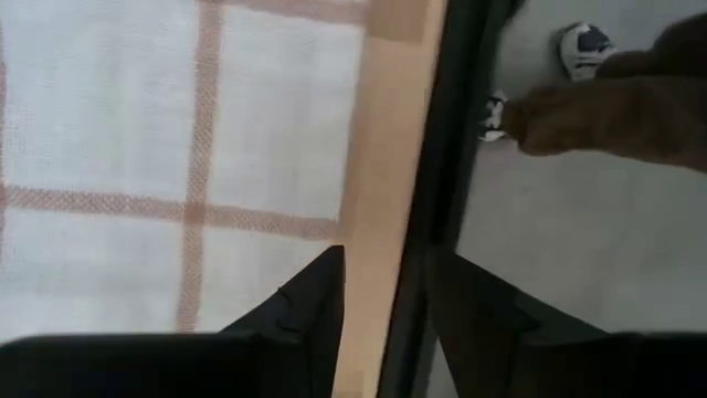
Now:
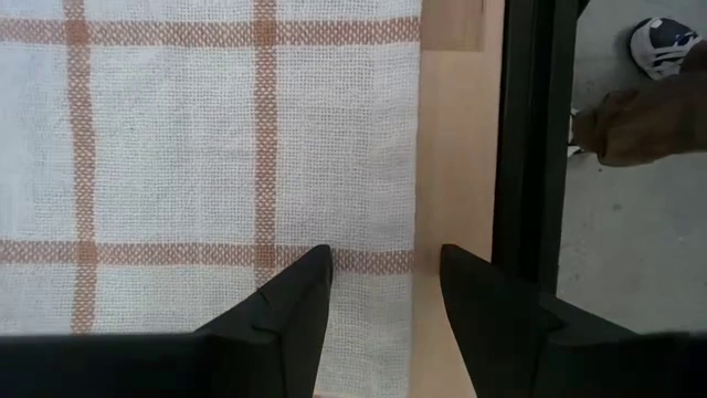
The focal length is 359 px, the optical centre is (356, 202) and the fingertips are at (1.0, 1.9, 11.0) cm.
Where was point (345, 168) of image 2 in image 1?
[282, 137]
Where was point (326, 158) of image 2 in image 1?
[265, 125]
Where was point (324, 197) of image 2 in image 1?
[259, 162]
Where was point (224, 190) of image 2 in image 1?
[157, 145]
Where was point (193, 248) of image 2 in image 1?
[120, 199]
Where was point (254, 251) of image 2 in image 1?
[184, 207]
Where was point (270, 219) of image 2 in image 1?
[202, 178]
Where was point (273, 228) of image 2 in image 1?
[205, 187]
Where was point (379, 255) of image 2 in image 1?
[307, 218]
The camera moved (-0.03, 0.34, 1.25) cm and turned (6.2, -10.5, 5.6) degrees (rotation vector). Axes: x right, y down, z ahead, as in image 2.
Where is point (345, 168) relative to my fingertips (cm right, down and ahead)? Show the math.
Same point in image 1: (282, 137)
Lens distortion: small
With the camera's turn undone = (282, 137) rotated by (-6.2, 10.5, -5.6) degrees = (345, 182)
Disparity in y = 182 - 168 = 14 px
Pixels from centre = 182 - 202 = -20 px
Depth = (focal length * move down - pixels from centre * move ahead) / disparity = (359 * 0.34 - (-20) * 1.25) / 14 = (122.06 - (-25)) / 14 = 147.06 / 14 = 10.5 cm
Right of the camera = (x - centre x) * depth / focal length = (345 - 356) * 10.5 / 359 = -0.3 cm
Down from the camera = (y - centre y) * depth / focal length = (168 - 202) * 10.5 / 359 = -1.0 cm
From the fingertips = (right, down, depth) - fingertips = (-0.3, -1.0, 10.5) - (1.0, 1.9, 11.0) = (-1.3, -2.9, -0.5) cm
If I closed now, would that point be between the fingertips? no
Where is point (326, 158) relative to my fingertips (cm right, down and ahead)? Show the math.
Same point in image 1: (265, 125)
Lens distortion: small
With the camera's turn undone = (265, 125) rotated by (-6.2, 10.5, -5.6) degrees = (329, 172)
Disparity in y = 172 - 158 = 14 px
Pixels from centre = 172 - 202 = -30 px
Depth = (focal length * move down - pixels from centre * move ahead) / disparity = (359 * 0.34 - (-30) * 1.25) / 14 = (122.06 - (-37.5)) / 14 = 159.56 / 14 = 11.4 cm
Right of the camera = (x - centre x) * depth / focal length = (326 - 356) * 11.4 / 359 = -1.0 cm
Down from the camera = (y - centre y) * depth / focal length = (158 - 202) * 11.4 / 359 = -1.4 cm
From the fingertips = (right, down, depth) - fingertips = (-1.0, -1.4, 11.4) - (1.0, 1.9, 11.0) = (-2.0, -3.3, 0.4) cm
If I closed now, would that point be between the fingertips? no
